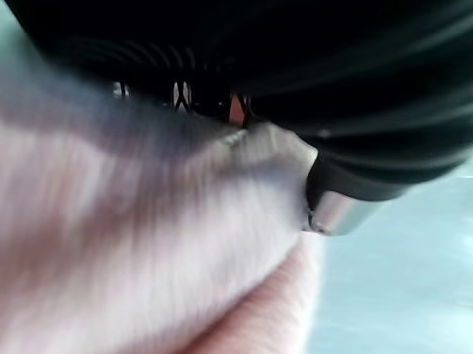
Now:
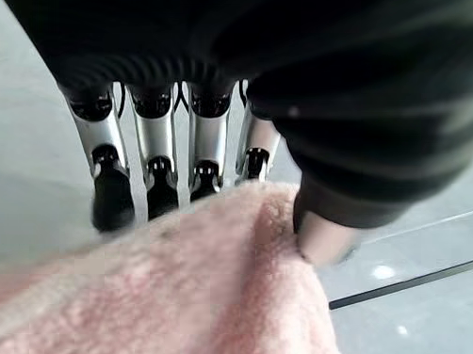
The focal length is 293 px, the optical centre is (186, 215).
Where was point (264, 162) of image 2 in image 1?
moved
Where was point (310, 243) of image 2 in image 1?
moved
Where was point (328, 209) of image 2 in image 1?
on the gripper
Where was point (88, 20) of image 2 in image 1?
on the gripper
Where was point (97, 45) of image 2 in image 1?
on the gripper
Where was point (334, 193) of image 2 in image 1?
on the gripper
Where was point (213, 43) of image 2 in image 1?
on the gripper
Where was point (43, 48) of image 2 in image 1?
on the gripper
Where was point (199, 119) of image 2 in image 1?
moved
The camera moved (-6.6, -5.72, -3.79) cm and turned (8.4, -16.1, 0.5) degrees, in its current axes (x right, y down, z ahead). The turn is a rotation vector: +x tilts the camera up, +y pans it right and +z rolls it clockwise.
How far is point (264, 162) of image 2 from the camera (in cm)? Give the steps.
Match in image 1: it moved, so can't triangulate
Depth ~ 15.3 cm
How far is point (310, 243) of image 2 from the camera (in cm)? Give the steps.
Match in image 1: it moved, so can't triangulate
Depth ~ 11.0 cm
